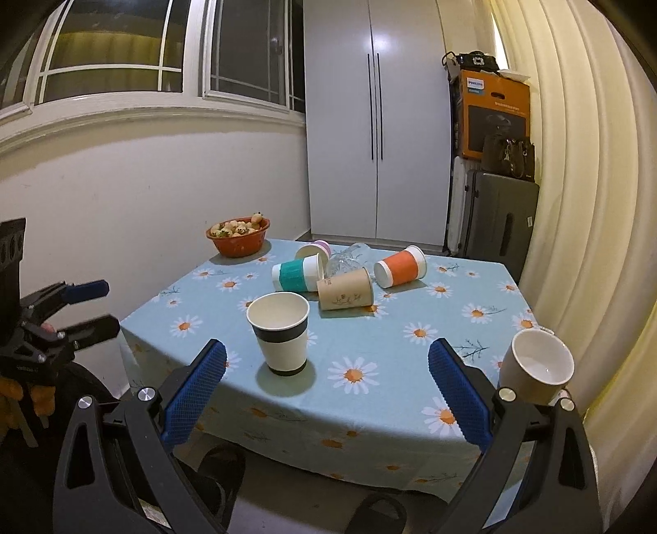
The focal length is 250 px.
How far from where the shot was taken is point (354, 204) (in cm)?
174.1

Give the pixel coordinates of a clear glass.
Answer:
[348,256]

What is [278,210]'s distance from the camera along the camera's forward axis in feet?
4.946

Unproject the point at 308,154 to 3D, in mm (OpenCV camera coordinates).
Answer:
(-118, -852, 1666)

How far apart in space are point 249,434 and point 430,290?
0.439m

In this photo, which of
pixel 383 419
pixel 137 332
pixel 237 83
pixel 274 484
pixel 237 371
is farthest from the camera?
pixel 237 83

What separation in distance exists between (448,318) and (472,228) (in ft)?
3.230

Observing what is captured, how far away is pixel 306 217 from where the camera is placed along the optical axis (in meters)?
1.909

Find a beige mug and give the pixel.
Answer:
(537, 367)

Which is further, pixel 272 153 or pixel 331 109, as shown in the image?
pixel 331 109

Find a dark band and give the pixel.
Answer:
(281, 332)

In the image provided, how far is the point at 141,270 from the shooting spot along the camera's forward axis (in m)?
0.673

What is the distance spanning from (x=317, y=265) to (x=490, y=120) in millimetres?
1318

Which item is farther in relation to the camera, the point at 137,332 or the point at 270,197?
the point at 270,197

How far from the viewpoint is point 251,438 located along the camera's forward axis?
367mm

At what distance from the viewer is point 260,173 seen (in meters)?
1.271

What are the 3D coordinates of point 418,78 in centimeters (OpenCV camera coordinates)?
(59.9, -125.8, 118.3)

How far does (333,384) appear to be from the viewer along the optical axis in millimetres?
292

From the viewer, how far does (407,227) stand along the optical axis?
169.2cm

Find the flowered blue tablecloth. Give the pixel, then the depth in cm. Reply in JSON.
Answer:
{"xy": [390, 369], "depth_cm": 30.7}

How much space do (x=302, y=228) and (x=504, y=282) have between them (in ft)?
5.070
